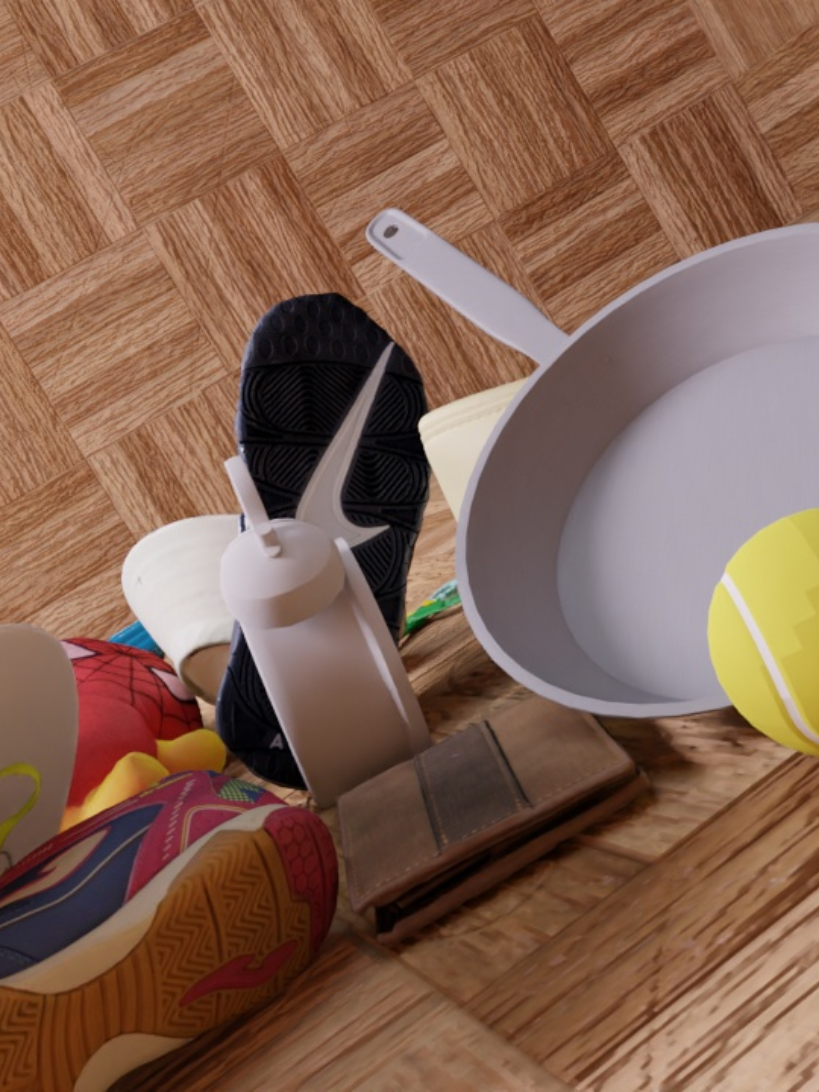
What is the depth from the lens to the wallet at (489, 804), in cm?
47.4
